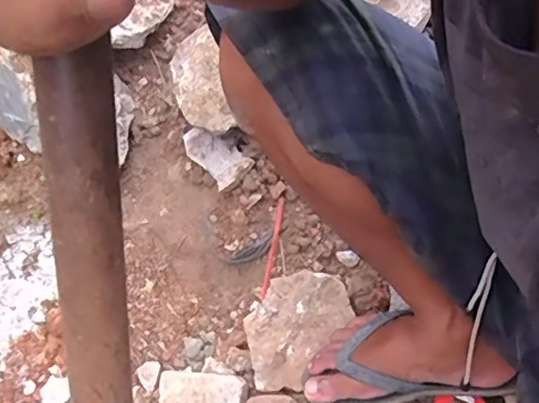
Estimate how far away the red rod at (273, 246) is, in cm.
77.3
